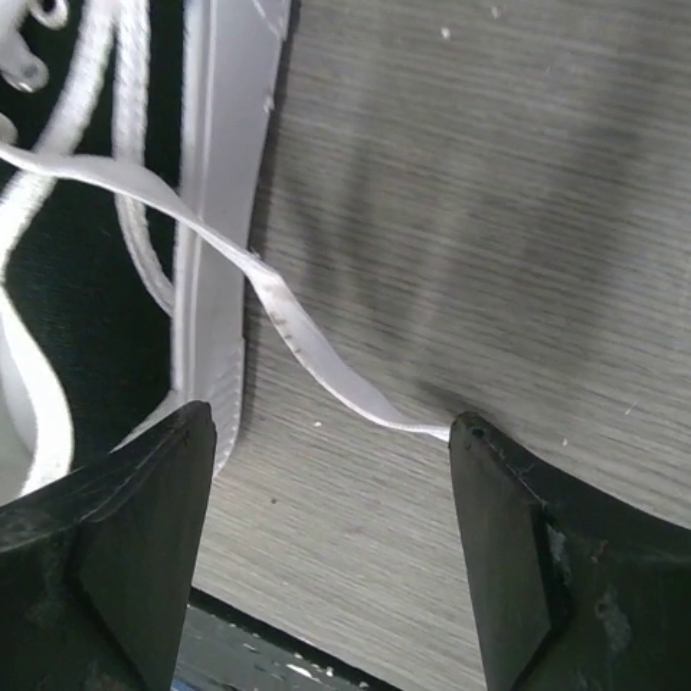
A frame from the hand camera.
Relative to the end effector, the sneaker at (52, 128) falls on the left.
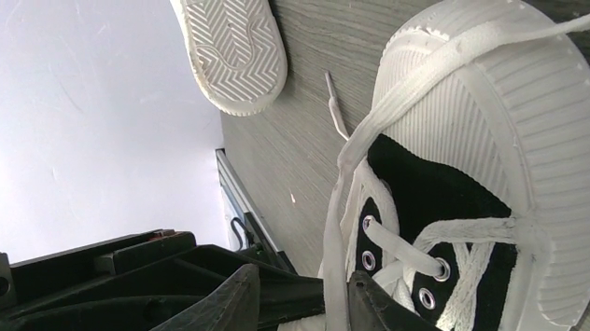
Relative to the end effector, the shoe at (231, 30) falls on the left.
